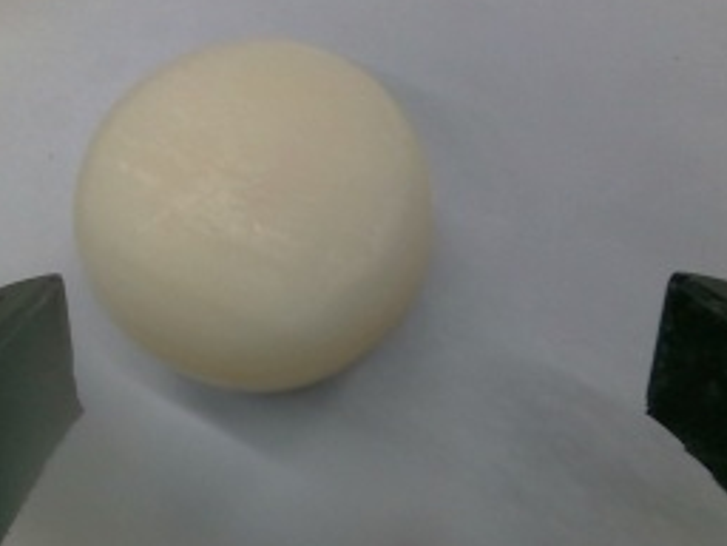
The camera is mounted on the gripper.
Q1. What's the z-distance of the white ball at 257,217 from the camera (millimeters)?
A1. About 107 mm.

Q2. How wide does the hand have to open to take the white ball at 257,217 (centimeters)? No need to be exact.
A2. Maybe 6 cm.

